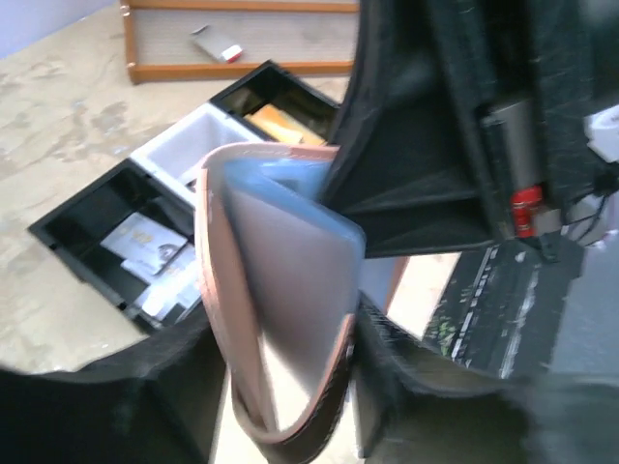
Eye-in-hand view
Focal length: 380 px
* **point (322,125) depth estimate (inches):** 21
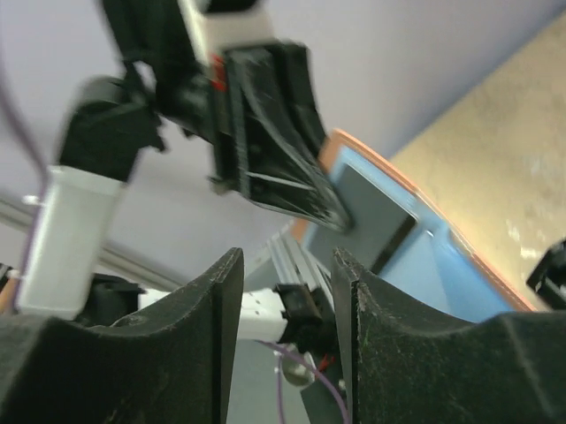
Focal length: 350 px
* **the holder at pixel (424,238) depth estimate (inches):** 7
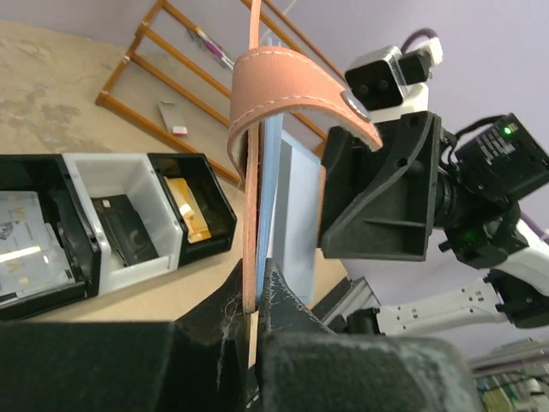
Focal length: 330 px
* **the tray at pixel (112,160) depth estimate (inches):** 19
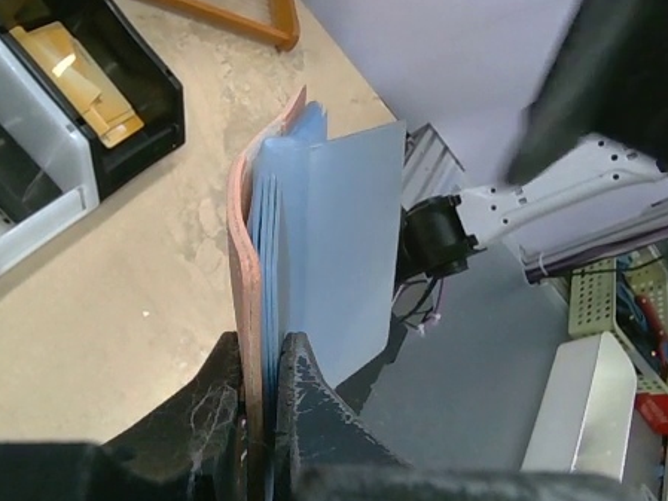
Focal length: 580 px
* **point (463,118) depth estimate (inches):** 36
